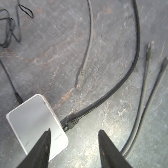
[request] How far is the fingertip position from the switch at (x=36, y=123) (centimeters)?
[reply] 9.9 centimeters, roughly.
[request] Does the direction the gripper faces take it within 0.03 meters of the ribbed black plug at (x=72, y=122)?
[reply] No
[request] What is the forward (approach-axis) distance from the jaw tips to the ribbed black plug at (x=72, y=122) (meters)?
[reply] Something like 0.070 meters.
